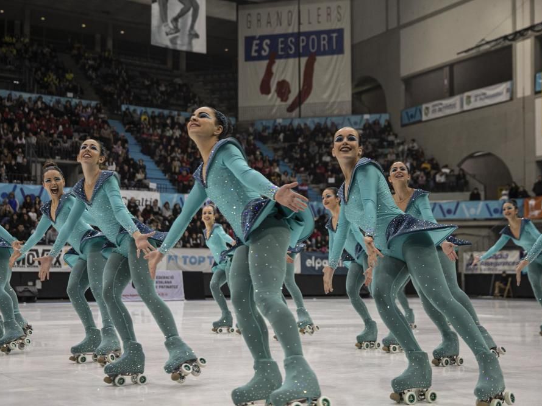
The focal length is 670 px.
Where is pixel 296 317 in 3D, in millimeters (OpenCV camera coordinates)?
(460, 2059, 12048)

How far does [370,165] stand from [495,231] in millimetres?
22407

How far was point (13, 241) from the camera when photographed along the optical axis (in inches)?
291

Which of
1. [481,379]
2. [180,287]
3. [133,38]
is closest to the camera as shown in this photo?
[481,379]

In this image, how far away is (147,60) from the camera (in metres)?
38.5

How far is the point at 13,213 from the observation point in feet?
61.7

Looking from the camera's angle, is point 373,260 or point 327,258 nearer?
point 373,260

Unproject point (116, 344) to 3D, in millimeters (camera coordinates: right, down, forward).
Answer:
(-1446, 1321, 6236)

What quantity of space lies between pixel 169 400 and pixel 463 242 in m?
3.50

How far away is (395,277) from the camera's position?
4.72m

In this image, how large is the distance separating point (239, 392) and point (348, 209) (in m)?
1.89

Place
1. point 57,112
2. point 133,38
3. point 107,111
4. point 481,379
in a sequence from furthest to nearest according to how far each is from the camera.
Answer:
1. point 133,38
2. point 107,111
3. point 57,112
4. point 481,379

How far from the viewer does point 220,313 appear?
1435 centimetres

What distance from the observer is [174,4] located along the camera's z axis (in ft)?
75.3

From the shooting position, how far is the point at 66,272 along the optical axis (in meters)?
19.8

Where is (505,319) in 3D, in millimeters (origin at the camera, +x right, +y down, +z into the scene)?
(4465, 2233, 12854)

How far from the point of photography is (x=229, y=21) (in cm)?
3544

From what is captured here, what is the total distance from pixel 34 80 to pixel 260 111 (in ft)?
36.9

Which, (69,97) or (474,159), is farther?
(474,159)

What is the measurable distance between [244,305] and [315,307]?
13458 millimetres

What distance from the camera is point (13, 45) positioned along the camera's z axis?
31.4 m

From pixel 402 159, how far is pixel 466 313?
2826 cm

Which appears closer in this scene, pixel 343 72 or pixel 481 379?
pixel 481 379
